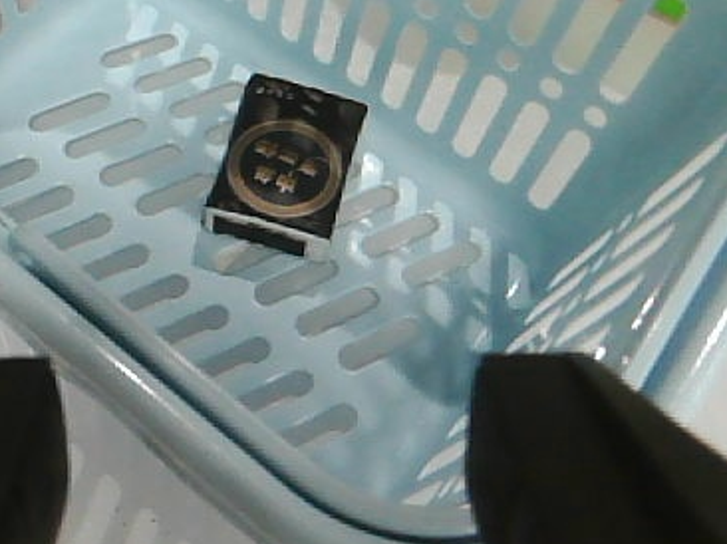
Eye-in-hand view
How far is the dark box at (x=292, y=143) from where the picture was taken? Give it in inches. Its depth is about 16.4 in.
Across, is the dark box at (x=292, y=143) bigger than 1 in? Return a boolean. true
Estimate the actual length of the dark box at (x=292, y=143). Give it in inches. Estimated 2.8 in.
